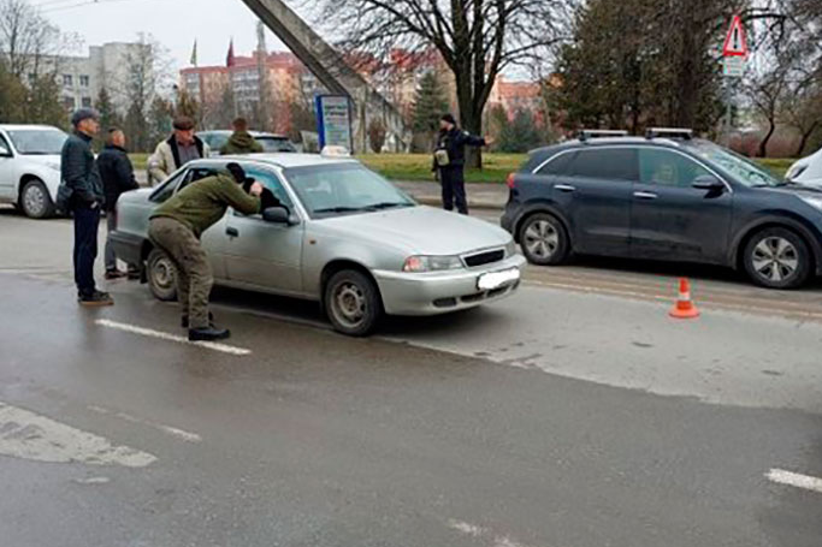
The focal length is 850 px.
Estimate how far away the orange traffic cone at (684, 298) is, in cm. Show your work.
Endpoints: (683, 277), (683, 319)
Physical size ~ 38.7 cm
Size in the image = 319 - 277 = 42 px
Depth = focal length * physical size / size in the image = 850 * 38.7 / 42 = 783.2 cm
